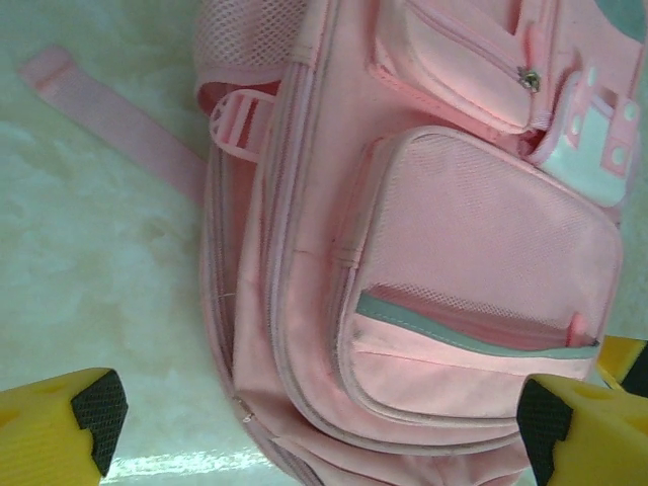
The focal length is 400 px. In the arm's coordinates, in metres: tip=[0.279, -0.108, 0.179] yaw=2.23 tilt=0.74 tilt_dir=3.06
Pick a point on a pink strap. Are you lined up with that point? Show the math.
Pink strap: pixel (88, 101)
Where the gripper would land, going straight down: (174, 318)
Offset right in the picture ≈ -0.049 m
Offset up in the picture ≈ 0.121 m
Picture right, in the arm's axes = (cos(yaw), sin(yaw)) = (cos(2.23), sin(2.23)) = (-0.612, 0.790)
Picture up, in the arm's axes = (-sin(yaw), cos(yaw)) = (-0.790, -0.612)
Move = offset right × picture right + offset up × picture up = -0.049 × (-0.612, 0.790) + 0.121 × (-0.790, -0.612) = (-0.066, -0.113) m
Target = tip + move = (0.279, -0.108) + (-0.066, -0.113) = (0.213, -0.221) m
Distance to move = √((-0.066)² + (-0.113)²) = 0.131 m
Lined up (within 0.02 m)? 0.131 ≥ 0.02, so no
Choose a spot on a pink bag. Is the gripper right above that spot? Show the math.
Pink bag: pixel (423, 159)
Where the gripper would land, going straight down: (174, 318)
Offset right in the picture ≈ 0.086 m
Offset up in the picture ≈ 0.080 m
Picture right, in the arm's axes = (cos(yaw), sin(yaw)) = (cos(2.23), sin(2.23)) = (-0.612, 0.790)
Picture up, in the arm's axes = (-sin(yaw), cos(yaw)) = (-0.790, -0.612)
Move = offset right × picture right + offset up × picture up = 0.086 × (-0.612, 0.790) + 0.080 × (-0.790, -0.612) = (-0.116, 0.019) m
Target = tip + move = (0.279, -0.108) + (-0.116, 0.019) = (0.163, -0.089) m
Distance to move = √((-0.116)² + 0.019²) = 0.118 m
Lined up (within 0.02 m)? 0.118 ≥ 0.02, so no
